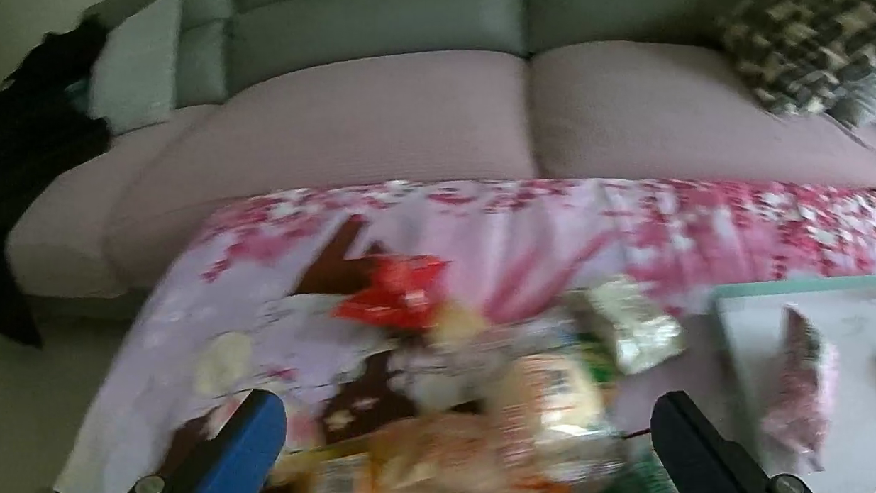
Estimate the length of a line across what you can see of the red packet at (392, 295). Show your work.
Physical size ≈ 5.3 cm
Edge pixels: (384, 328), (403, 256)
Size in pixels = √((403 - 384)² + (328 - 256)²) = 74 px
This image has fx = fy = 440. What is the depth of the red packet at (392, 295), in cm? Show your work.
Distance from the camera = focal length × physical size / size in pixels = 440 × 5.3 / 74 = 31.5 cm
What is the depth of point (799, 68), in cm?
46.9
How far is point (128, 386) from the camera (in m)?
0.29
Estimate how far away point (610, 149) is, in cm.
50.5
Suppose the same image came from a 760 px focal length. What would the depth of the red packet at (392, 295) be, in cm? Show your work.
Distance from the camera = focal length × physical size / size in pixels = 760 × 5.3 / 74 = 54.4 cm
